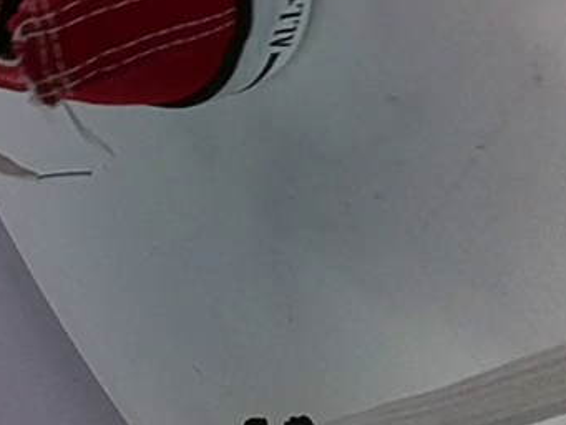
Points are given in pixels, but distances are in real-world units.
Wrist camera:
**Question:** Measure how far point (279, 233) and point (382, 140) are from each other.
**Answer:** From point (279, 233) to point (382, 140) it is 0.049 metres.

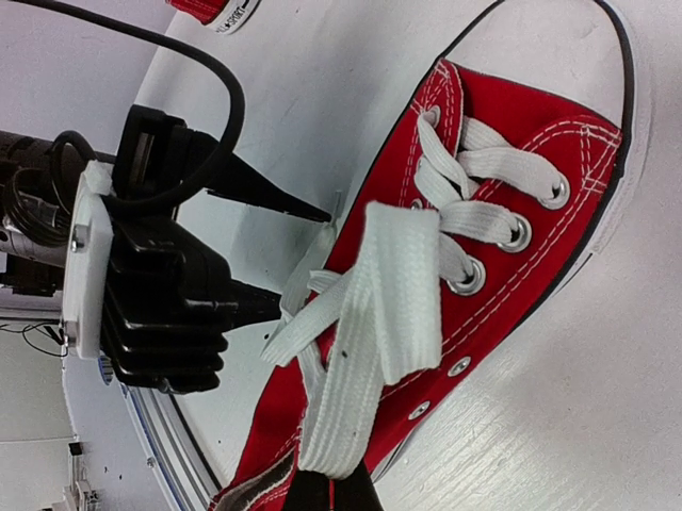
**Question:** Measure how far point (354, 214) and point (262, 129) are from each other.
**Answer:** From point (354, 214) to point (262, 129) it is 0.131 metres.

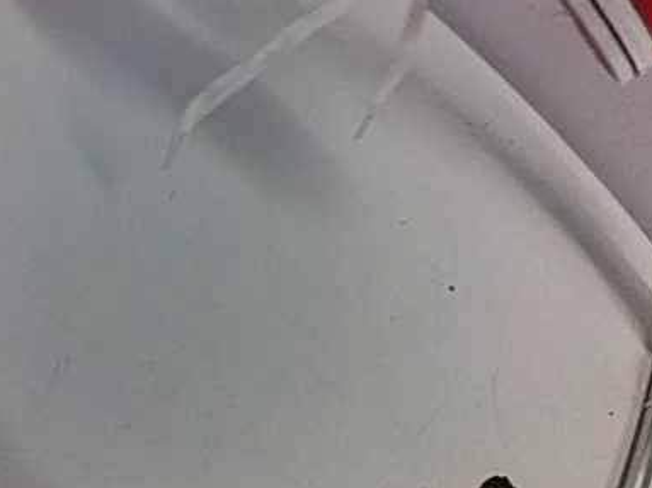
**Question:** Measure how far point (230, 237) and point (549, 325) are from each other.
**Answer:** From point (230, 237) to point (549, 325) it is 0.271 metres.

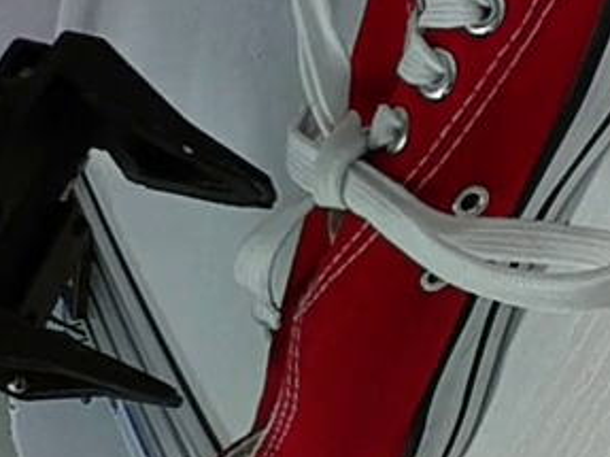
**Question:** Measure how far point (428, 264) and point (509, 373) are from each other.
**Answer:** From point (428, 264) to point (509, 373) it is 0.076 metres.

